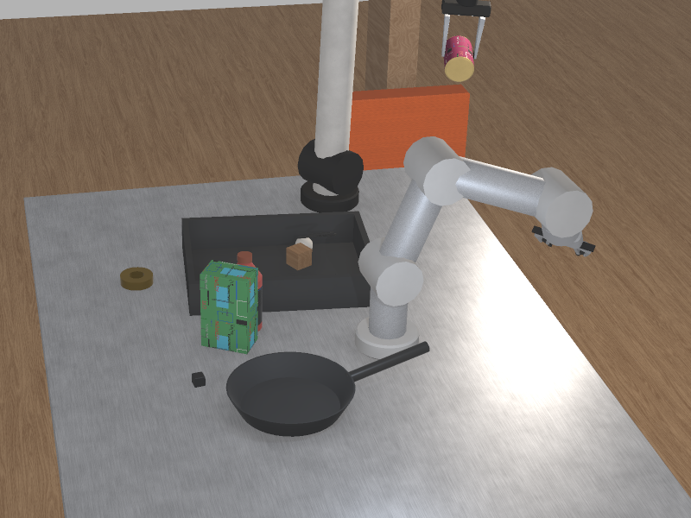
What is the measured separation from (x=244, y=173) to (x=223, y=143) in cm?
29.7

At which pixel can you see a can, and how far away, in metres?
[459, 59], 3.515 metres

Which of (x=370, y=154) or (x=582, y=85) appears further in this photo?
(x=582, y=85)

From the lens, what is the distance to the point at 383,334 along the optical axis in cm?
278.7

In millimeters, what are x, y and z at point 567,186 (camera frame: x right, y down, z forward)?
(413, -135, 2618)

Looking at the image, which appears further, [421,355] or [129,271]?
[129,271]

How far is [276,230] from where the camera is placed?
3.174 meters

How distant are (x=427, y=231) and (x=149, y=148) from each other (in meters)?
3.203

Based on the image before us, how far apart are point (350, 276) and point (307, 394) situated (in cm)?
35.2

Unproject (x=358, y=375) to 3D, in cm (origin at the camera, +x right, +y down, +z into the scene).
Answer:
(2.5, 21.9, 266.2)

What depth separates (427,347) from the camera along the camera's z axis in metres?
2.705

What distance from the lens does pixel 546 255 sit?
5.040m

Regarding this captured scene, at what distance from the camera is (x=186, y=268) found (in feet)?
9.831

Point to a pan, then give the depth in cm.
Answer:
(301,389), 268.0 cm

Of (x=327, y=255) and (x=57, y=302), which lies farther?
(x=327, y=255)

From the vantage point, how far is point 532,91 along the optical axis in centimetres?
642.7

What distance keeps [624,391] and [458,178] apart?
184.0cm

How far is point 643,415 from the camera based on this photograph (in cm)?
417.2

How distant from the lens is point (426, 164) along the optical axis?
103.76 inches
